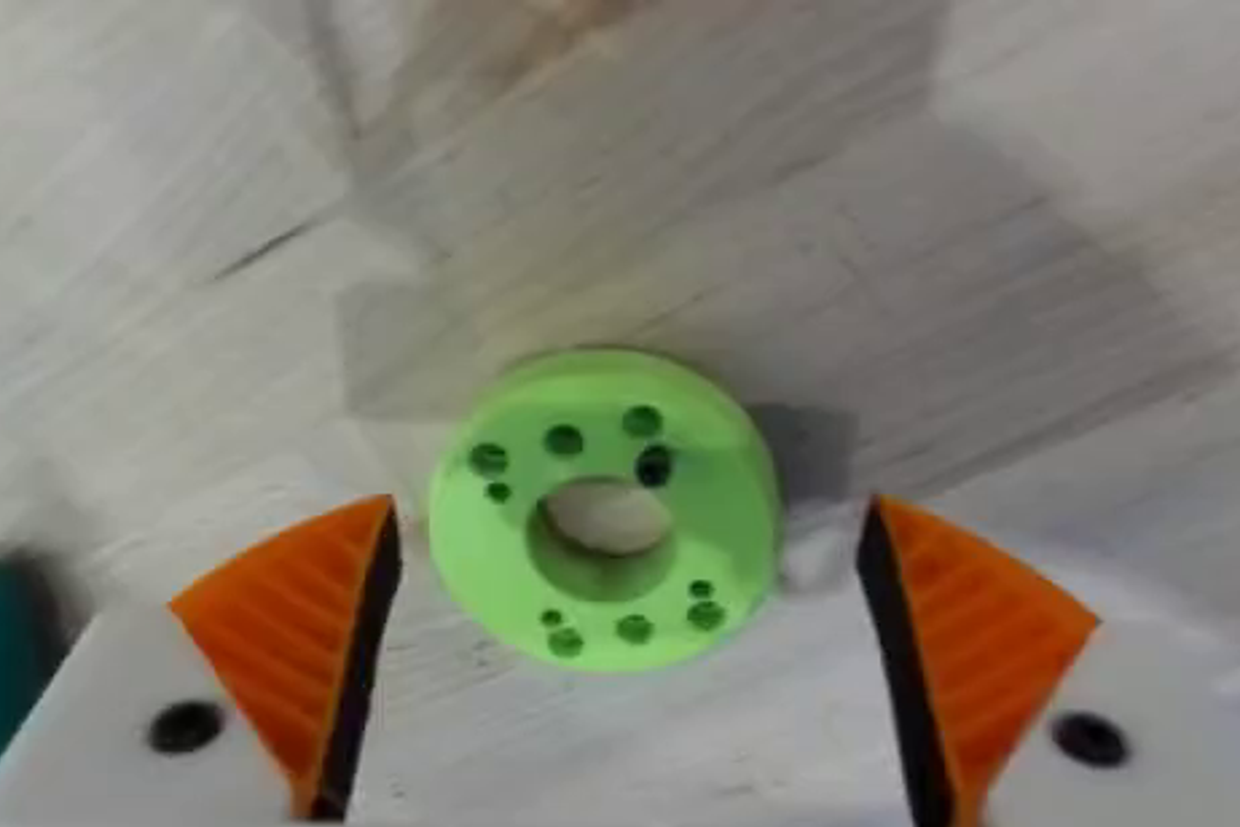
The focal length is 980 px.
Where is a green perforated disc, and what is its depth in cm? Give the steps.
Pixel: (605, 414)
Edges: (430, 511), (779, 511)
Size in pixels = 779 − 430 = 349 px
True size ≈ 8.5 cm
Distance from the camera = focal length × true size ÷ size in pixels = 980 × 8.5 ÷ 349 = 23.9 cm
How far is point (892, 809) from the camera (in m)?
0.308
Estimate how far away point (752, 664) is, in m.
0.284
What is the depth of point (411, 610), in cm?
28.6
